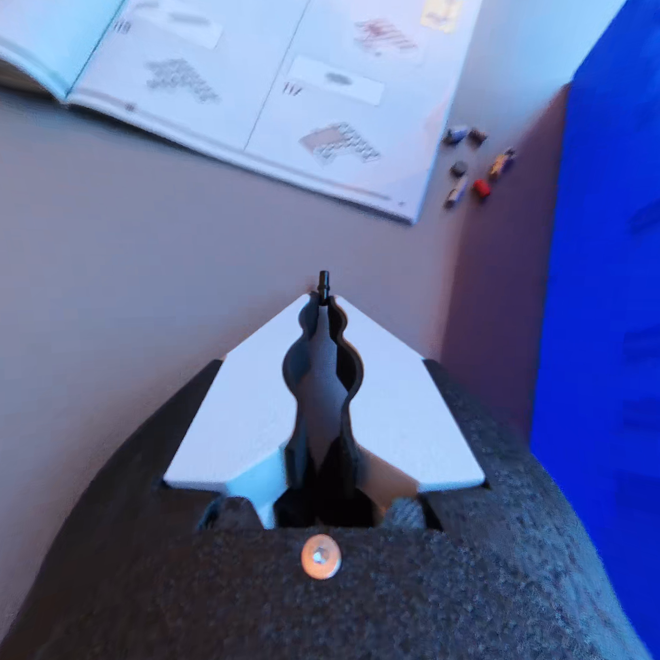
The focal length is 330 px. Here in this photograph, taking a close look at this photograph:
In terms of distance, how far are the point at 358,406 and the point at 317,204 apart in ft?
0.414

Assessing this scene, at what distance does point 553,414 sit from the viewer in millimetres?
143

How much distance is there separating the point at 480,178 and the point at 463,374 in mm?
110

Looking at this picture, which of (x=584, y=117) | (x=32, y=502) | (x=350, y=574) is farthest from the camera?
(x=584, y=117)

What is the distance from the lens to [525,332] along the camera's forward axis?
6.57 inches

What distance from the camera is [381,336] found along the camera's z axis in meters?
0.106

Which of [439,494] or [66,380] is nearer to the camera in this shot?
[439,494]

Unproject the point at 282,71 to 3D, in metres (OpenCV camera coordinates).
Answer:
(-0.027, -0.145, 0.183)

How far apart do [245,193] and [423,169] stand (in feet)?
0.316

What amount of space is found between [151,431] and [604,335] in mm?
153

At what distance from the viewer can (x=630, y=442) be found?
102mm

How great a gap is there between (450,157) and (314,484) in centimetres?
18.7

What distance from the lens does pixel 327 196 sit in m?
0.174

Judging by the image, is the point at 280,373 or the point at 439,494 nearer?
the point at 439,494

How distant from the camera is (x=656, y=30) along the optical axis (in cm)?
13.4

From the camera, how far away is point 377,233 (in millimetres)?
172

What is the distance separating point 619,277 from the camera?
4.82 inches

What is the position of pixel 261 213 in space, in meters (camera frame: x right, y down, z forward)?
(-0.036, -0.061, 0.169)

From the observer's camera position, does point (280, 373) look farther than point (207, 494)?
Yes

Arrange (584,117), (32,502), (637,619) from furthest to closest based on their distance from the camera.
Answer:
1. (584,117)
2. (32,502)
3. (637,619)

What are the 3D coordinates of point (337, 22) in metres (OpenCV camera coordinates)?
(0.004, -0.181, 0.193)

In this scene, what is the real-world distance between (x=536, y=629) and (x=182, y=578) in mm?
49

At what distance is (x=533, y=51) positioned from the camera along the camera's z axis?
0.203 meters
